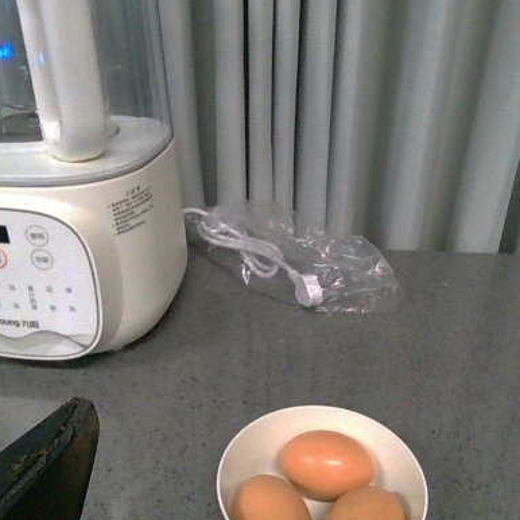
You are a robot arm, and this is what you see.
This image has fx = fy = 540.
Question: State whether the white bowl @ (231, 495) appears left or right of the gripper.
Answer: The white bowl @ (231, 495)? left.

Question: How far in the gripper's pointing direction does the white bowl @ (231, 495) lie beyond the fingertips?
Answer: About 135 mm, forward only.

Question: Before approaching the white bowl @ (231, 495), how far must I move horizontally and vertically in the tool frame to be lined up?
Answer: It's 27 mm to the left and 185 mm down.

